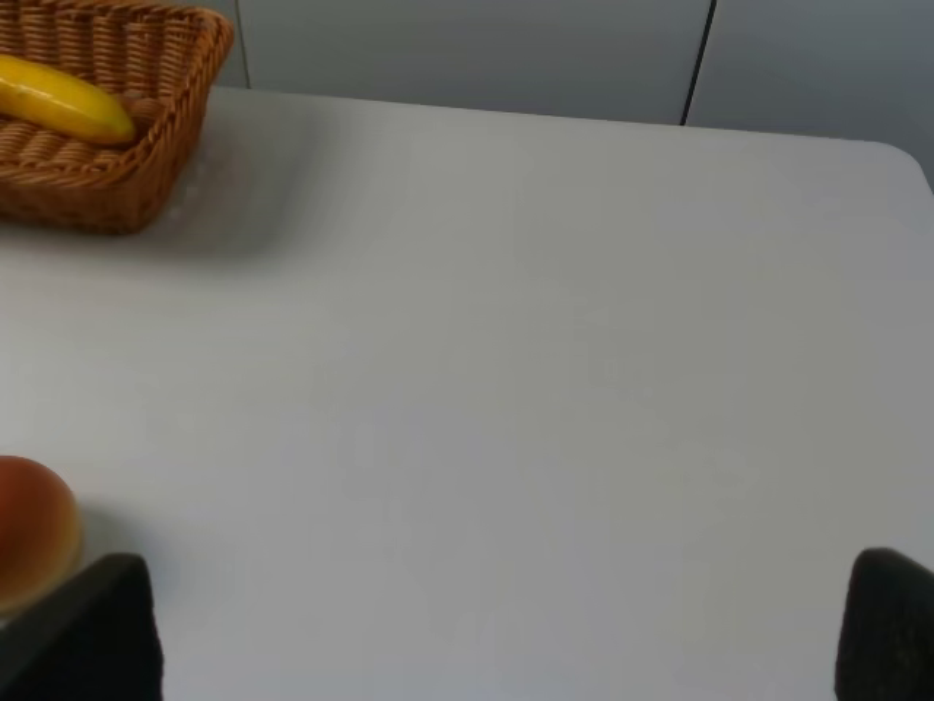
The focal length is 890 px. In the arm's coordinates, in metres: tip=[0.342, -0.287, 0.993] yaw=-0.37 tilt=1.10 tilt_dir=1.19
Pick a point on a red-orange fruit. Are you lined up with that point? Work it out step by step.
Red-orange fruit: pixel (29, 535)
Spot straight below the gripper: below the image
Gap right in the image ≈ -0.161 m
Gap up in the image ≈ 0.118 m
Image right, in the arm's axes = (cos(yaw), sin(yaw)) = (cos(-0.37), sin(-0.37)) = (0.932, -0.362)
Image up, in the arm's axes = (-sin(yaw), cos(yaw)) = (0.362, 0.932)
Move = gap right × image right + gap up × image up = -0.161 × (0.932, -0.362) + 0.118 × (0.362, 0.932) = (-0.107, 0.168) m
Goal = tip + move = (0.342, -0.287) + (-0.107, 0.168) = (0.235, -0.119) m
Length of the move = √((-0.107)² + 0.168²) = 0.199 m
Lined up (within 0.02 m)? 0.199 ≥ 0.02, so no
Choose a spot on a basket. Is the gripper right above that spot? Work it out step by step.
Basket: pixel (137, 162)
Spot straight below the gripper: below the image
Gap right in the image ≈ -0.167 m
Gap up in the image ≈ 0.340 m
Image right, in the arm's axes = (cos(yaw), sin(yaw)) = (cos(-0.37), sin(-0.37)) = (0.932, -0.362)
Image up, in the arm's axes = (-sin(yaw), cos(yaw)) = (0.362, 0.932)
Move = gap right × image right + gap up × image up = -0.167 × (0.932, -0.362) + 0.340 × (0.362, 0.932) = (-0.033, 0.377) m
Goal = tip + move = (0.342, -0.287) + (-0.033, 0.377) = (0.309, 0.090) m
Length of the move = √((-0.033)² + 0.377²) = 0.378 m
Lined up (within 0.02 m)? 0.378 ≥ 0.02, so no
